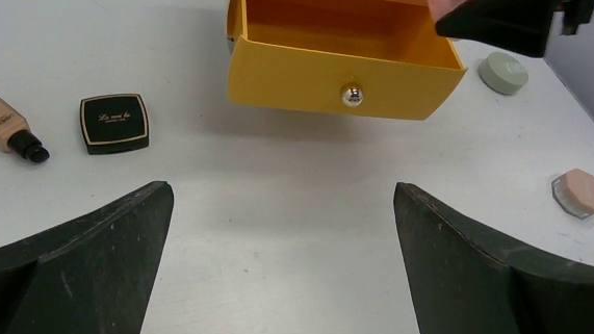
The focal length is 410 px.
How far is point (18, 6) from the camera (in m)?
0.508
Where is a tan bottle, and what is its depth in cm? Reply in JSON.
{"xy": [2, 123], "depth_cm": 38.7}
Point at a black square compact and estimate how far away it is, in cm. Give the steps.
Location: (114, 122)
Edges: (82, 128), (146, 119)
Span in the image = sqrt((146 - 82)^2 + (128 - 119)^2) = 65 px
Actual span: about 6.5 cm
Distance from the camera = focal length * actual span / span in the image = 410 * 6.5 / 65 = 41.0 cm
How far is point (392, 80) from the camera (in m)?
0.385
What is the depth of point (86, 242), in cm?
9.2
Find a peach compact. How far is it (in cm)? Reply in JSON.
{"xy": [579, 193], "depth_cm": 55.3}
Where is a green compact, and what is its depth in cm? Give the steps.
Location: (504, 72)
Edges: (486, 57), (519, 90)
Span in the image = sqrt((519 - 486)^2 + (90 - 57)^2) = 47 px
Actual span: about 7.4 cm
Distance from the camera = focal length * actual span / span in the image = 410 * 7.4 / 47 = 64.6 cm
